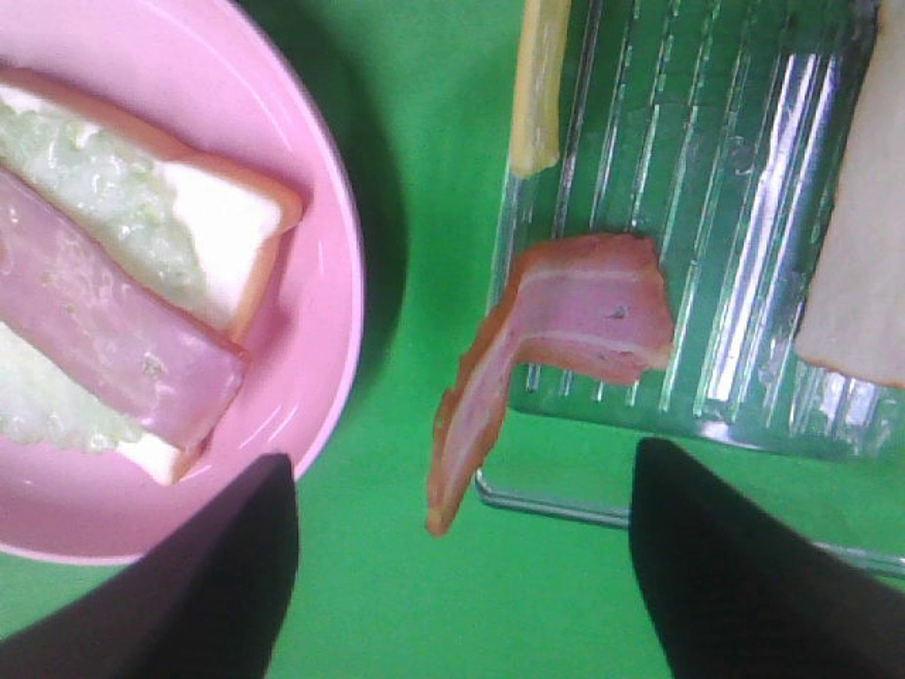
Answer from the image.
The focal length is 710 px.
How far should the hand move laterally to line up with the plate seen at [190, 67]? 7.8 cm left or so.
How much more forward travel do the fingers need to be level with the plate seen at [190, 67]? About 13.3 cm.
